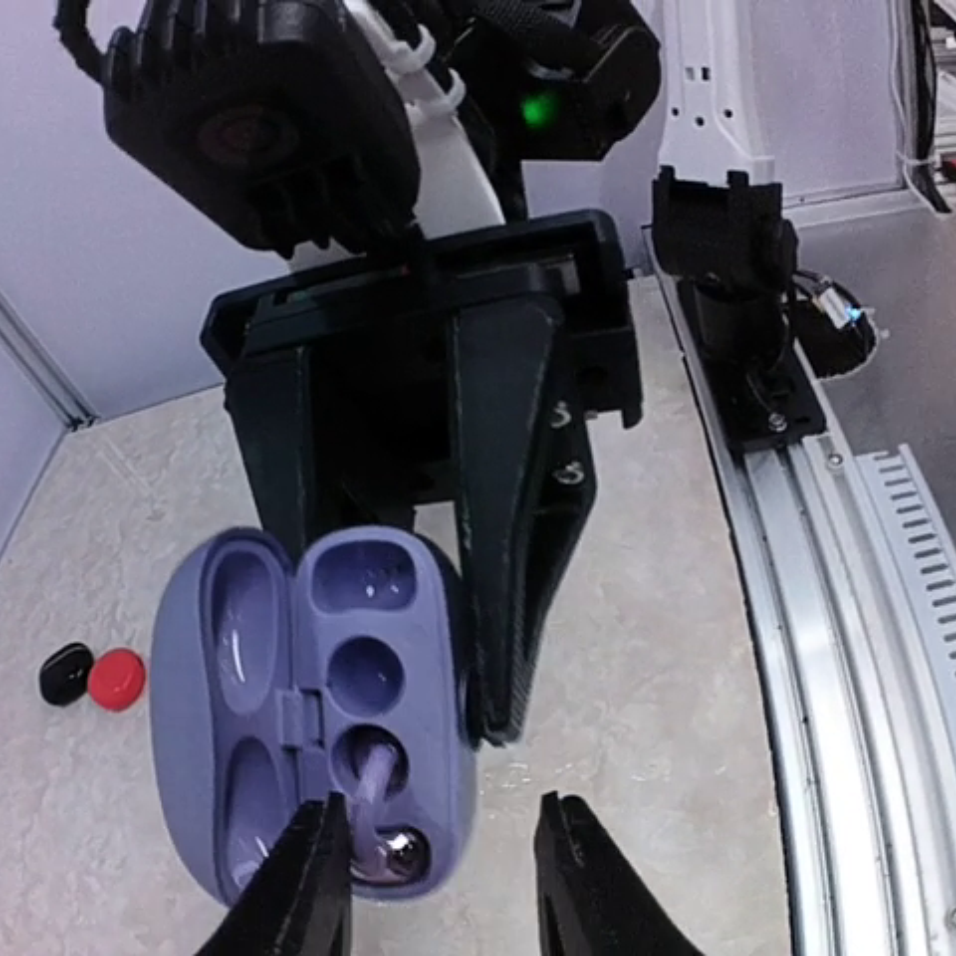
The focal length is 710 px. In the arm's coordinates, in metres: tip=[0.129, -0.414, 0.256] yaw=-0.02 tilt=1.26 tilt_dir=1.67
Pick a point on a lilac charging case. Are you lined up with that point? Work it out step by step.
Lilac charging case: at (281, 668)
Going straight down, the gripper lands at: (457, 838)
Offset right in the picture ≈ -0.024 m
Offset up in the picture ≈ 0.027 m
Picture right, in the arm's axes = (cos(yaw), sin(yaw)) = (cos(-0.02), sin(-0.02)) = (1.000, -0.020)
Picture up, in the arm's axes = (-sin(yaw), cos(yaw)) = (0.020, 1.000)
Move = offset right × picture right + offset up × picture up = -0.024 × (1.000, -0.020) + 0.027 × (0.020, 1.000) = (-0.023, 0.027) m
New position = tip + move = (0.129, -0.414) + (-0.023, 0.027) = (0.106, -0.387) m
Distance to move = √((-0.023)² + 0.027²) = 0.035 m
Lined up (within 0.02 m)? 0.035 ≥ 0.02, so no
